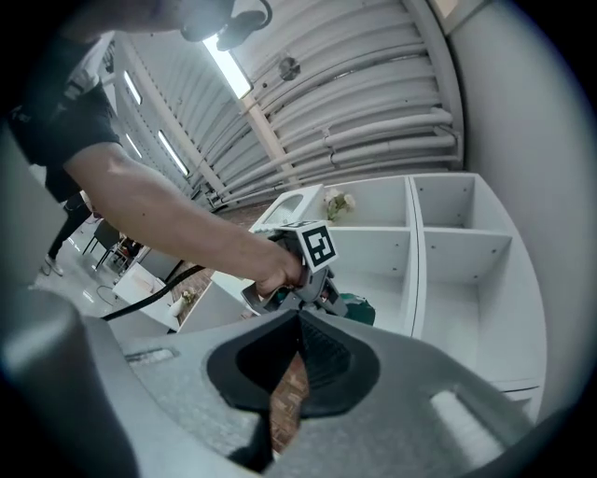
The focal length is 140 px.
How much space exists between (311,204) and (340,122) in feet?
4.09

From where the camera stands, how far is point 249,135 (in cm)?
180.5

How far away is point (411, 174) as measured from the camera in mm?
974

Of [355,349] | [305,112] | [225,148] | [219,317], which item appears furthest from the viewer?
[225,148]

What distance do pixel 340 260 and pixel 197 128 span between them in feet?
11.73

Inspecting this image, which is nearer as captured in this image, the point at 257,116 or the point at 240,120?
the point at 257,116

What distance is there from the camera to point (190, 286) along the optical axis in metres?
1.34

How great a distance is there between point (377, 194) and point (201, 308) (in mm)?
953

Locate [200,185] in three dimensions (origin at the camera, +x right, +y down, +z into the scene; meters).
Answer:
(-2.700, -1.444, 3.254)

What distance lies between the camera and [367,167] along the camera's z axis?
1.10 meters

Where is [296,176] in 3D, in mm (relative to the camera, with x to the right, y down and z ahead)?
(-33, -710, 1555)

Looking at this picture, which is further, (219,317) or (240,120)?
(240,120)

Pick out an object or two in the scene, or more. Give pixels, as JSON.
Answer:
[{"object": "pack", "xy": [356, 307]}]

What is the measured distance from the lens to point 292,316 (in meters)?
0.10

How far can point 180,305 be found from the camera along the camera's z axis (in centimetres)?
102.1

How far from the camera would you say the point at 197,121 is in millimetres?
1933

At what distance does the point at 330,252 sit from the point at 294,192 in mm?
686

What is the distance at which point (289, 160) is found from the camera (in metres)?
1.40
